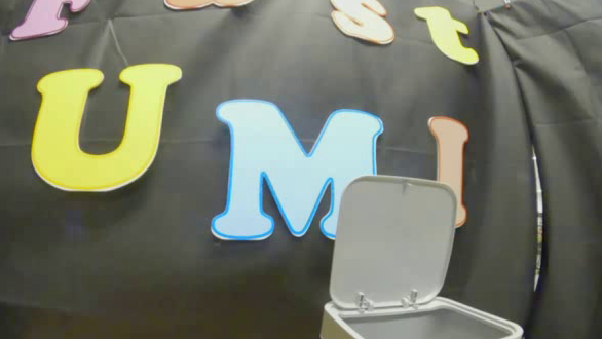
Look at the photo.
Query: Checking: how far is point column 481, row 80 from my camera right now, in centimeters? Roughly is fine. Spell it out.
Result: One hundred six centimetres.
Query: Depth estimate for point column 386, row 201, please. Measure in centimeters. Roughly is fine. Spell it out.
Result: Forty-nine centimetres.
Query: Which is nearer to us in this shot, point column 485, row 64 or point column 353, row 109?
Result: Point column 353, row 109.
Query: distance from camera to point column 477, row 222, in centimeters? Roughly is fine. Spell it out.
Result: Ninety centimetres.
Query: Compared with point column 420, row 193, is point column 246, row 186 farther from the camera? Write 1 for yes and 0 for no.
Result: 1
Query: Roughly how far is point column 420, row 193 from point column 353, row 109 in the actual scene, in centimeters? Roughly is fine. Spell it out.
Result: Forty centimetres.
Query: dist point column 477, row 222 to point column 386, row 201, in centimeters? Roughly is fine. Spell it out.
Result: Fifty-nine centimetres.
